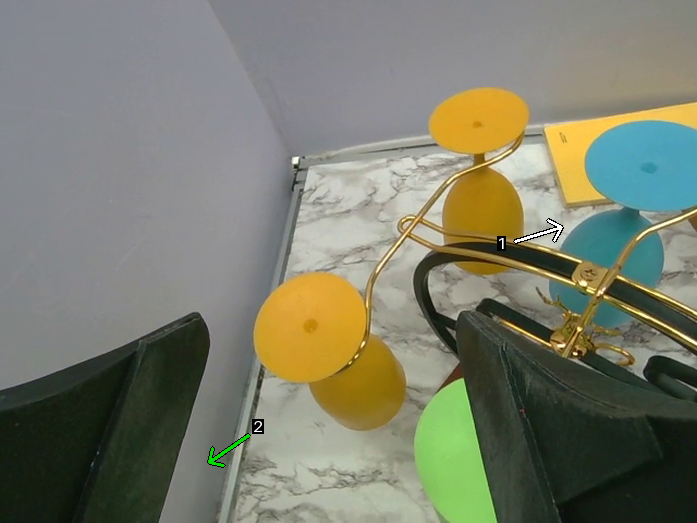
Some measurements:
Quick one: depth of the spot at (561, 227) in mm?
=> around 559 millimetres
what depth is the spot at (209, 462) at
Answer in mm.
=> around 499 millimetres
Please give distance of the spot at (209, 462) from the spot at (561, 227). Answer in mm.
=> around 529 millimetres
